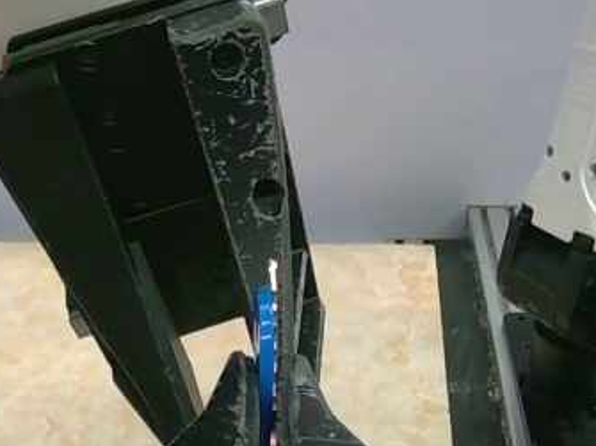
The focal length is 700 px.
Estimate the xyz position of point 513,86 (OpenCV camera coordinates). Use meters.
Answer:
(0.219, -0.138, 0.731)

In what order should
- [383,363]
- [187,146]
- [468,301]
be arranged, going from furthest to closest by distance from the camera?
[468,301], [383,363], [187,146]

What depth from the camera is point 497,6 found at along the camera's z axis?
2.290 ft

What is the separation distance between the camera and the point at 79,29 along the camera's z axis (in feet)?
0.548

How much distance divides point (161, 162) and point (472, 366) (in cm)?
45.3

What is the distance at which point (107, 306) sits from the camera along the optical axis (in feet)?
0.526

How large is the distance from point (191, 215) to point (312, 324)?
0.051 m

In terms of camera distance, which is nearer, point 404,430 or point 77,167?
point 77,167

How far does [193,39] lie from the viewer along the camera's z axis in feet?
0.499

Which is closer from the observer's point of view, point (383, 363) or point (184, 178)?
point (184, 178)

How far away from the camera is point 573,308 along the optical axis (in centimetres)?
42.3

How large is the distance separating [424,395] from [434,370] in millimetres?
32

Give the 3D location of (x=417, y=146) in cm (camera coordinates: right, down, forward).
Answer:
(12.9, -8.1, 77.1)

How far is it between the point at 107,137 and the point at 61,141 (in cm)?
1.9

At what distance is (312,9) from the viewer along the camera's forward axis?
0.715 meters

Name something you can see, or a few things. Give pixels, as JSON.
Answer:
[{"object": "keyring", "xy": [269, 363]}]

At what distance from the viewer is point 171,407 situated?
0.527 feet

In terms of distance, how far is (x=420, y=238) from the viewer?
820mm
